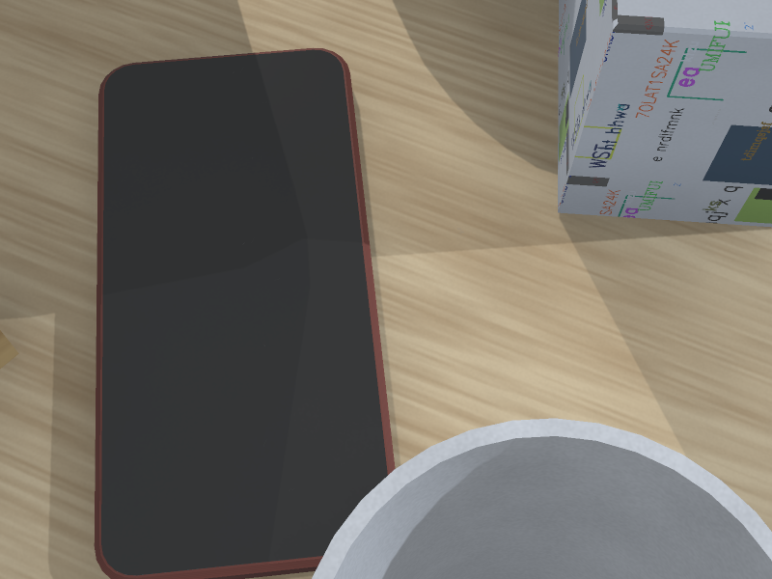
- How far off is the point at column 290, row 66 from the phone at column 233, row 317? A rough figure will do.
- roughly 79 mm
- Say whether the phone at column 233, row 317 is located less than 390 mm from the camera that shot this. Yes or no?
- Yes.
- From the camera's point of view, is the point at column 675, row 537 or the point at column 467, row 317 farther away?
- The point at column 467, row 317 is further away.
- how far away is the point at column 290, row 66 from the camera in this shot
A rough figure will do.
- The camera is 306 mm from the point at column 290, row 66.
- how far between the point at column 184, row 489 and the point at column 467, row 317
A rough figure will do.
- The distance is about 84 mm.
- What distance separates the point at column 184, row 489 from the camera? A rough figure will do.
- The depth is 253 mm.
